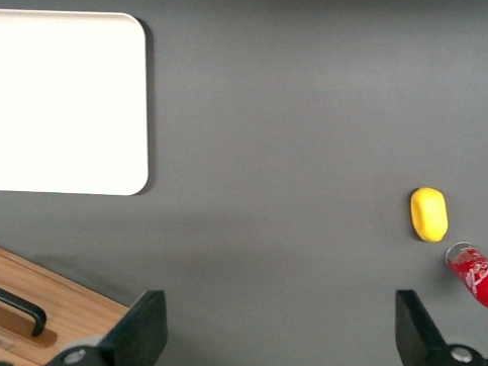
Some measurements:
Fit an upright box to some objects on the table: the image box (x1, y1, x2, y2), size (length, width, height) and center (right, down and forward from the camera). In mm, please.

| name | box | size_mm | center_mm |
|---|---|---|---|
| yellow oval object | [410, 187, 449, 243] | [77, 47, 45] | [267, 45, 542] |

